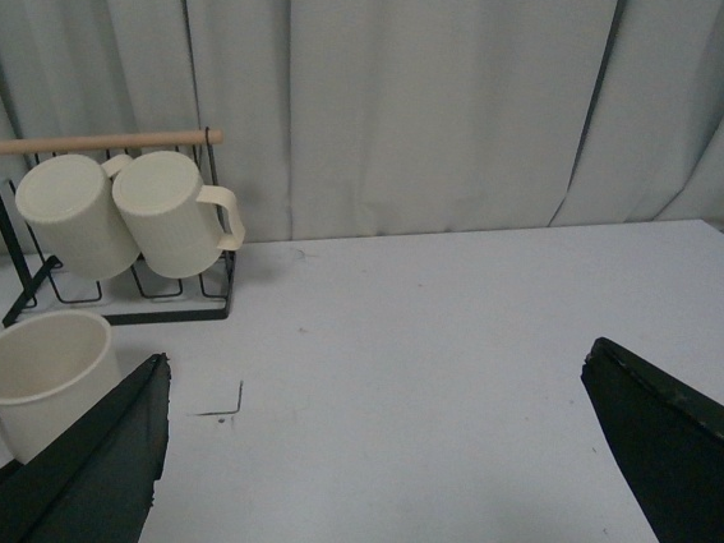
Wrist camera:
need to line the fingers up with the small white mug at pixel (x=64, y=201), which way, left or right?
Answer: Left
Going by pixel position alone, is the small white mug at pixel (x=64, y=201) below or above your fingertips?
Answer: Above
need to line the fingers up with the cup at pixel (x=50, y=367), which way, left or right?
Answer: Left
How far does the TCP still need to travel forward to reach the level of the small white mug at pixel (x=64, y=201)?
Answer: Approximately 292 millimeters
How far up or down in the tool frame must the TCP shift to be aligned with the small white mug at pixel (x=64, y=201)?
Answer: 105 millimeters down
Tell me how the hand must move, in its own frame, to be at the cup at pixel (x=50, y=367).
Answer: 215 millimeters left, 210 millimeters down, 214 millimeters forward
